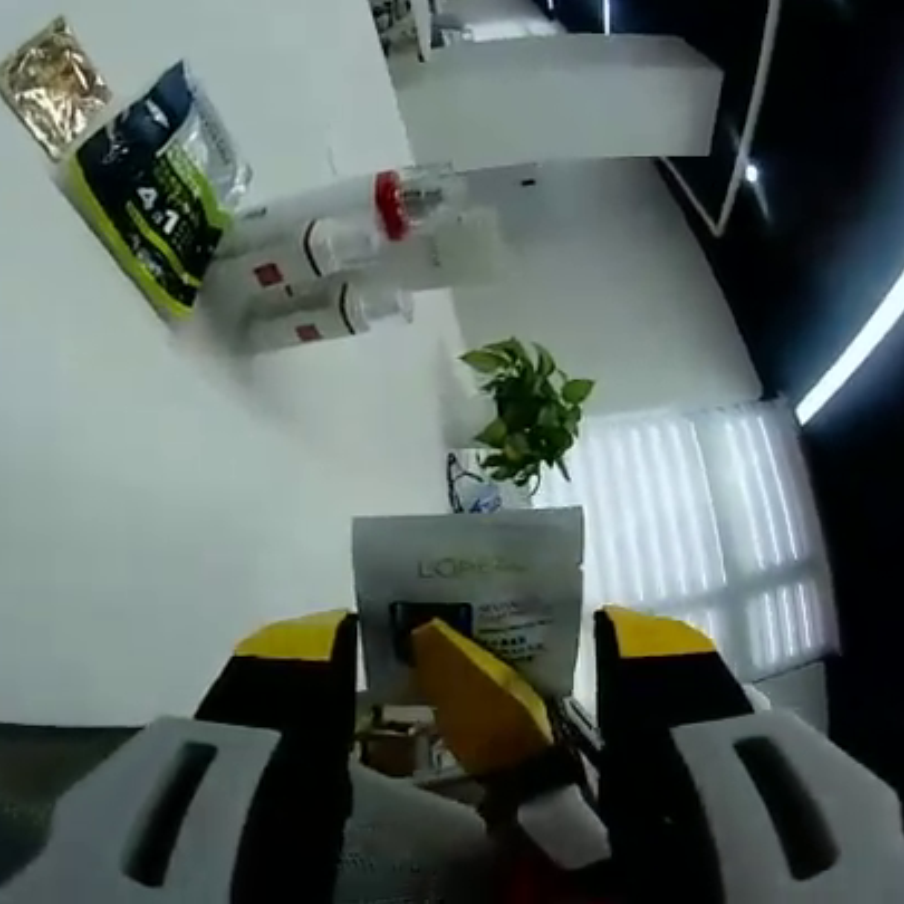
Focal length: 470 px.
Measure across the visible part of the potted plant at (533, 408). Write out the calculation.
Real span ≈ 34.2 cm
Endpoints: (521, 341), (544, 464)
Apparent span = sqrt((544 - 521)^2 + (464 - 341)^2) = 125 px
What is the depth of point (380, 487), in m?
0.579
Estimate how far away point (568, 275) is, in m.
3.184
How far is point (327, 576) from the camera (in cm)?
38.4
